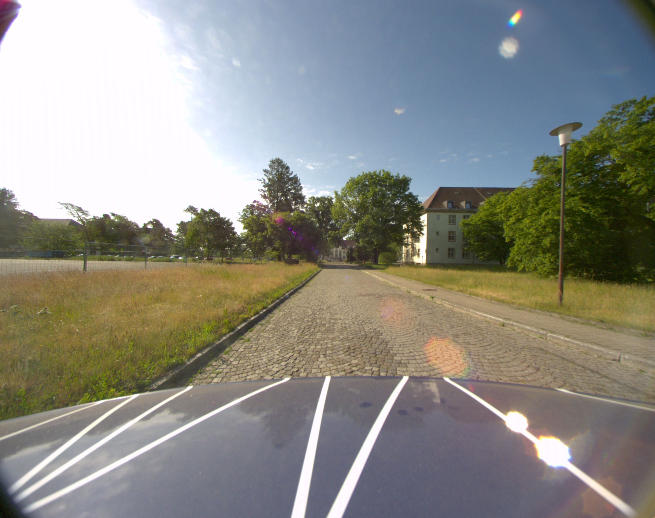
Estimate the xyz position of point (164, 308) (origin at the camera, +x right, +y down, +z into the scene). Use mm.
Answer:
(-4332, 1226, 6069)

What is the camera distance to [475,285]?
38.6 feet

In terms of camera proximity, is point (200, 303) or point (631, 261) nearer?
point (200, 303)

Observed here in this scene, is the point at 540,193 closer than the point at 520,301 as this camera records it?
No

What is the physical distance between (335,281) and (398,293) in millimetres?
5958

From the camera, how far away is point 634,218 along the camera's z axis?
50.0 ft

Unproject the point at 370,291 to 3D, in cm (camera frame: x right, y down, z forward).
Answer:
(219, 156, 1213)

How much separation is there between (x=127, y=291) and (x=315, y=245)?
4046 centimetres

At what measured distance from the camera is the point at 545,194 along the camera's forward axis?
634 inches

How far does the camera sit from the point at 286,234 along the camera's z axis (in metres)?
44.1

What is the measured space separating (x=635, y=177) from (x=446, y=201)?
39196mm

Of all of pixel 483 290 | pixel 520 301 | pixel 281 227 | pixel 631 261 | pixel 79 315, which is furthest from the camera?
pixel 281 227

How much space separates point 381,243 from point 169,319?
41.6m

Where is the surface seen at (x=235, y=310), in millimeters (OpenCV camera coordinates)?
(-2521, 1327, 6204)

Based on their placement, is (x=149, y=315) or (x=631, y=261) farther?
(x=631, y=261)

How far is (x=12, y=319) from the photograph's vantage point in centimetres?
456

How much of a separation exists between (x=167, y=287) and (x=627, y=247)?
2689 centimetres

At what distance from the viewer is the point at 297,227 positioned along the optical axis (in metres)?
44.3

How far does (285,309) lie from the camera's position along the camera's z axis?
797 centimetres

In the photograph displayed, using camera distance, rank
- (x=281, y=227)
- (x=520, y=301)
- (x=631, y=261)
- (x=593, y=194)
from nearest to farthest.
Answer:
(x=520, y=301) < (x=593, y=194) < (x=631, y=261) < (x=281, y=227)

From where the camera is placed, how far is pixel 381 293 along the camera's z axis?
11440 mm

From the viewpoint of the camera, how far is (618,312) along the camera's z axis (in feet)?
20.5

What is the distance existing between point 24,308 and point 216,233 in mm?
46537
